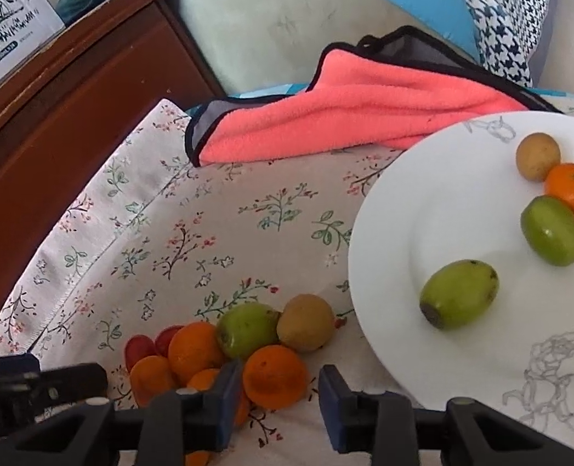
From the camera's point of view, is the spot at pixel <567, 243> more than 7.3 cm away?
Yes.
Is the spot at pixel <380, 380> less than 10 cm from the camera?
No.
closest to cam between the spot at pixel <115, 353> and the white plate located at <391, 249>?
white plate located at <391, 249>
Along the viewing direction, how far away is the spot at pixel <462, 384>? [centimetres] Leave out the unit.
14.5
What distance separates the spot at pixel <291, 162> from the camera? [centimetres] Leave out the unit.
31.8
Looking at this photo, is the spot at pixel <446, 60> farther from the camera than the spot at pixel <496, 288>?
Yes.
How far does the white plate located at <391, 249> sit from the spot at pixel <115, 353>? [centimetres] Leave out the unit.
18.9
